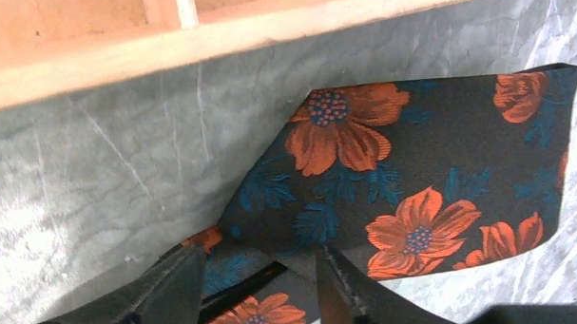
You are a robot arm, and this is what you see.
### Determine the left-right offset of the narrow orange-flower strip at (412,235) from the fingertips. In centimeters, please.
Right: 5.7 centimeters.

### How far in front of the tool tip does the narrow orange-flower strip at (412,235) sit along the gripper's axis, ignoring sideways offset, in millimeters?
8 millimeters.

